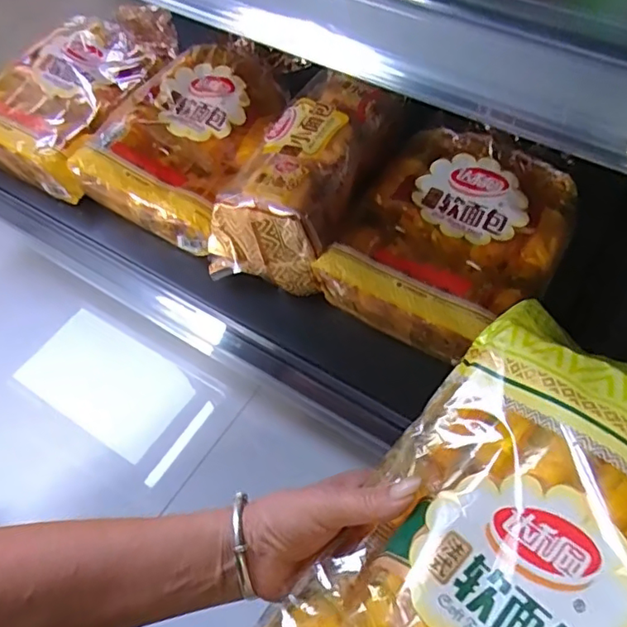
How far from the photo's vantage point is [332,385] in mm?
541

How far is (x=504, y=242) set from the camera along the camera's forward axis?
507 mm

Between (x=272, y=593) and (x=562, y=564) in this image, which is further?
(x=272, y=593)

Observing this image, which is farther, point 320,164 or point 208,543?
point 320,164

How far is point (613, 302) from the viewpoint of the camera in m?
0.545

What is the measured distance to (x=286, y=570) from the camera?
34.8 cm

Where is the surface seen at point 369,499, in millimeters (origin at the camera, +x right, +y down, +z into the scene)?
(33, 109, 331)

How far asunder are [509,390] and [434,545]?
0.100 m

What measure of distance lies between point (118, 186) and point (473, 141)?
0.357 meters

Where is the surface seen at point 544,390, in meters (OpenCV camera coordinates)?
(0.132, 0.044, 0.322)

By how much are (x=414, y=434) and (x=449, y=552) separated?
80mm

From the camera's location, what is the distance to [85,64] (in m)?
0.651

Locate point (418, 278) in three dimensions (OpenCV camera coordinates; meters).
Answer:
(0.095, -0.032, 0.507)

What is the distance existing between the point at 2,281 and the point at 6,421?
22.2 cm

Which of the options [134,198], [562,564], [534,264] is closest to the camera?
[562,564]

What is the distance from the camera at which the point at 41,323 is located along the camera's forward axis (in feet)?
2.365

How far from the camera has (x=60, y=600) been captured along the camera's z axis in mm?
329

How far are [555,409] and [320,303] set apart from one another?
0.950 feet

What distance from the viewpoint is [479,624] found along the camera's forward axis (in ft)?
0.909

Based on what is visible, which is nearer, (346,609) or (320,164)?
(346,609)

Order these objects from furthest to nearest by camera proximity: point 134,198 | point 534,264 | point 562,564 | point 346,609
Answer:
1. point 134,198
2. point 534,264
3. point 346,609
4. point 562,564

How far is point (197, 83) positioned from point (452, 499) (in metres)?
0.476

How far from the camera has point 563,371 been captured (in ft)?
1.061
